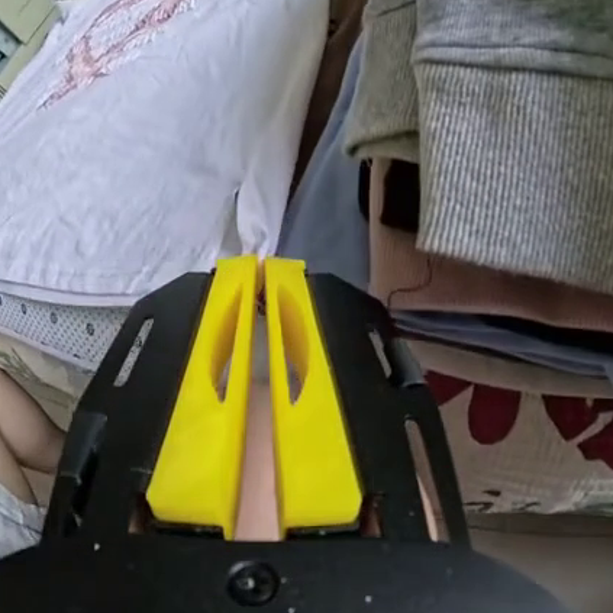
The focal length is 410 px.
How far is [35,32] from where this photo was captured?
166.9 centimetres

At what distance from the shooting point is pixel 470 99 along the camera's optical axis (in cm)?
11.1

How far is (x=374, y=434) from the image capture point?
73mm

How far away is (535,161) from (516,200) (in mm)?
13

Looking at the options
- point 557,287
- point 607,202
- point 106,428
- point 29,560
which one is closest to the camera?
point 29,560

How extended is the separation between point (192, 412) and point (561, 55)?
134mm

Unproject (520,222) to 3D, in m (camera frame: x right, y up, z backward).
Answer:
(0.063, 0.023, -0.110)

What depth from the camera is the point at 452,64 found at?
11.1 cm

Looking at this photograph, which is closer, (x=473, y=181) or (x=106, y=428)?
(x=106, y=428)

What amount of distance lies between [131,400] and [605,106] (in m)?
0.142

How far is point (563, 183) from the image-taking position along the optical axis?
104 mm

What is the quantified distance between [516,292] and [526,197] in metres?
0.037

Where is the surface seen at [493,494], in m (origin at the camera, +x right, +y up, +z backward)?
(0.123, -0.121, -0.239)

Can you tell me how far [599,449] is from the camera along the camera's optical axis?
18.7 centimetres

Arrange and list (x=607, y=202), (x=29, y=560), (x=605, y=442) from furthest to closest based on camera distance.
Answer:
(x=605, y=442) → (x=607, y=202) → (x=29, y=560)

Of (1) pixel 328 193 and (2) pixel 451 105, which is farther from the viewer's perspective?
(1) pixel 328 193

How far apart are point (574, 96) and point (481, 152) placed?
3.4cm

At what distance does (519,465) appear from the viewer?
8.39 inches

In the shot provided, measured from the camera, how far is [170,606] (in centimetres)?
4.3

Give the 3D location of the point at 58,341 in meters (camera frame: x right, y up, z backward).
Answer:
(-0.195, -0.031, -0.287)

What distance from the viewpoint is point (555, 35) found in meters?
0.092

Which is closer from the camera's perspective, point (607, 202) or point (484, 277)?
point (607, 202)

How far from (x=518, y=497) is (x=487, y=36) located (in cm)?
25.0
